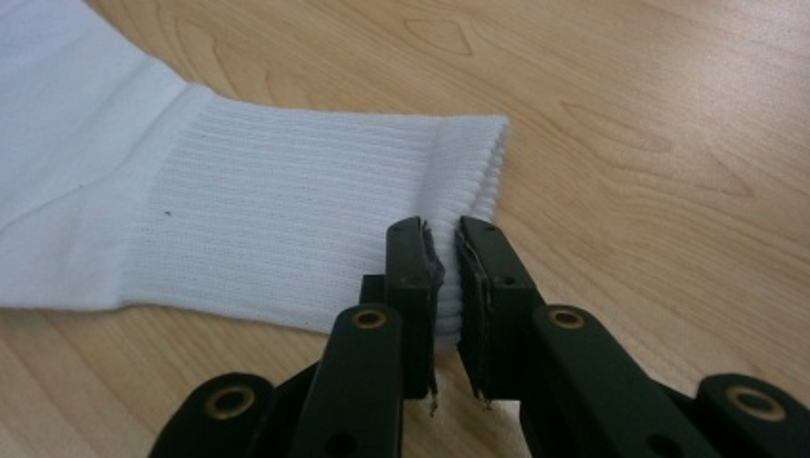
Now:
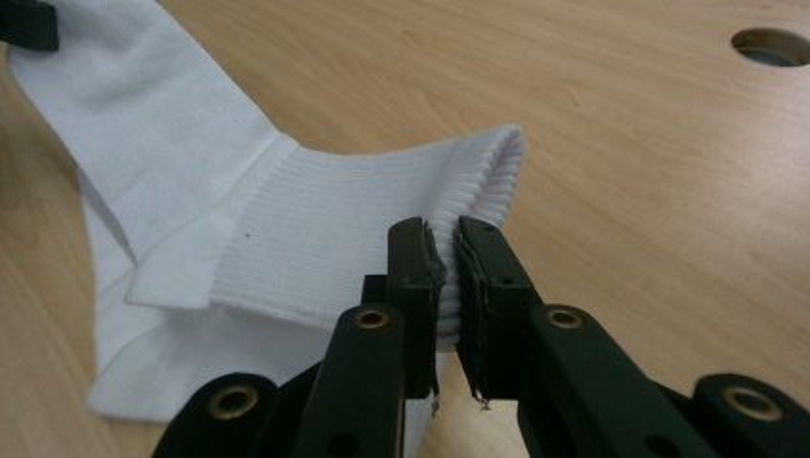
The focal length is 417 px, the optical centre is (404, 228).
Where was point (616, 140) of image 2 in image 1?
[529, 122]
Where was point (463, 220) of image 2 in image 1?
on the gripper
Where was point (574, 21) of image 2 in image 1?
out of view
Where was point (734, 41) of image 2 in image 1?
out of view
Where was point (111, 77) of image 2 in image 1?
out of view
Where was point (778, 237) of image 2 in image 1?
[801, 328]
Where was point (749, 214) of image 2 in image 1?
[751, 277]
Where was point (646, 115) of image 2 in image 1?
[584, 71]
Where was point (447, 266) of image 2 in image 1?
moved
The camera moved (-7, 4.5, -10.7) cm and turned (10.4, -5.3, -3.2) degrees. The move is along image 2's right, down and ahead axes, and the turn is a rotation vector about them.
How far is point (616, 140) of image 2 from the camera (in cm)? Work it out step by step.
Match in image 1: (529, 122)
Lens distortion: small
With the camera's turn undone = (529, 122) rotated by (-10.4, 5.3, 3.2) degrees = (572, 206)
Parallax in y = 206 − 140 = 66 px
Pixels from centre = 206 − 228 = -22 px
Depth = (focal length × move down − pixels from centre × move ahead) ÷ parallax = (417 × 4.5 − (-22) × (-10.7)) ÷ 66 = (1876.5 − 235.4) ÷ 66 = 1641.1 ÷ 66 = 24.9 cm
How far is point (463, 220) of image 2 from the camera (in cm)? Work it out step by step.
Match in image 1: it moves with the camera, so can't triangulate
Depth ≈ 9.6 cm
